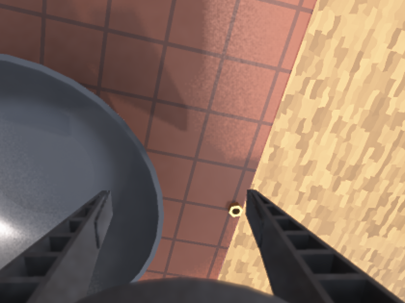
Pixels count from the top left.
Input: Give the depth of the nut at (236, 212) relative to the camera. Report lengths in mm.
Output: 234 mm
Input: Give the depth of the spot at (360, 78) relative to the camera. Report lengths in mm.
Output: 912 mm
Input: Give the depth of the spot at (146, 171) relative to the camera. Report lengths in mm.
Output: 171 mm
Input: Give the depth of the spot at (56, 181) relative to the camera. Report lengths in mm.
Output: 207 mm
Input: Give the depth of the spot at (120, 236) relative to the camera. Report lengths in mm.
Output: 209 mm
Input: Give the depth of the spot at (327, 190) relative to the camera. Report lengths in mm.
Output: 1079 mm
